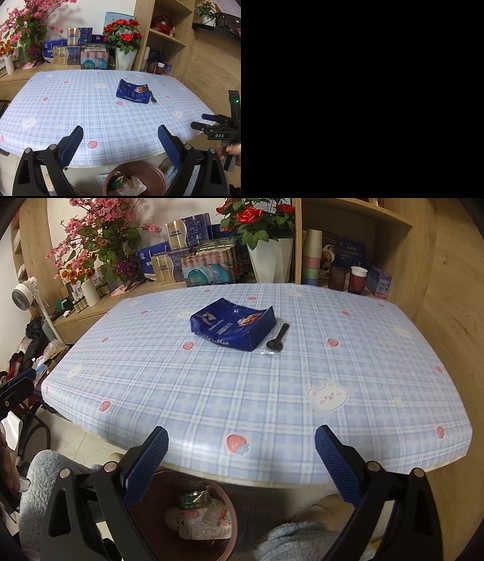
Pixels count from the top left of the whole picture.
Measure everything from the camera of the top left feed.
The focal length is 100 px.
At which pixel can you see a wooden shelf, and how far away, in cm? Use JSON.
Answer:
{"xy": [177, 41], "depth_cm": 65.0}

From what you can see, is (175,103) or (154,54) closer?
(175,103)

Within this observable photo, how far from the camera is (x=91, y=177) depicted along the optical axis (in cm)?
50.2

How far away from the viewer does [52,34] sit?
0.704 metres

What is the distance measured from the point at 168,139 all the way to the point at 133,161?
21.8cm

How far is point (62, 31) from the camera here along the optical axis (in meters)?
0.619

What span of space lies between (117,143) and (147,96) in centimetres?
24.1

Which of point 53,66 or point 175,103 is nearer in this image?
point 175,103

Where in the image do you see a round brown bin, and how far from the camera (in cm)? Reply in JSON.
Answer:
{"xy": [155, 175], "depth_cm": 33.9}

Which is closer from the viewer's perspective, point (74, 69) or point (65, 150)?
point (65, 150)

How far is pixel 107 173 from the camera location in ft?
1.788

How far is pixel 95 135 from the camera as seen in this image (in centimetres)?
27.5

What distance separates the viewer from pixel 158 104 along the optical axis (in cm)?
45.7

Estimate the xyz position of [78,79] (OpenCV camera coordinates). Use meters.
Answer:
(-0.232, -0.101, 0.521)

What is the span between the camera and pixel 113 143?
10.33 inches

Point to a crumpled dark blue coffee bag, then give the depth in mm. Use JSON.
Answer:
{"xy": [132, 94], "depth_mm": 458}

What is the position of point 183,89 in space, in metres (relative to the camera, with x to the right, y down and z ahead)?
(0.501, -0.069, 0.687)

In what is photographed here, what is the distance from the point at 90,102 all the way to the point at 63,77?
28.5cm

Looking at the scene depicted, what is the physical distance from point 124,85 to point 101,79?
0.520 ft

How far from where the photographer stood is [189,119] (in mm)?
397

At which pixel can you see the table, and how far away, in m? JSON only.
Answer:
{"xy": [58, 104], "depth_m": 0.342}
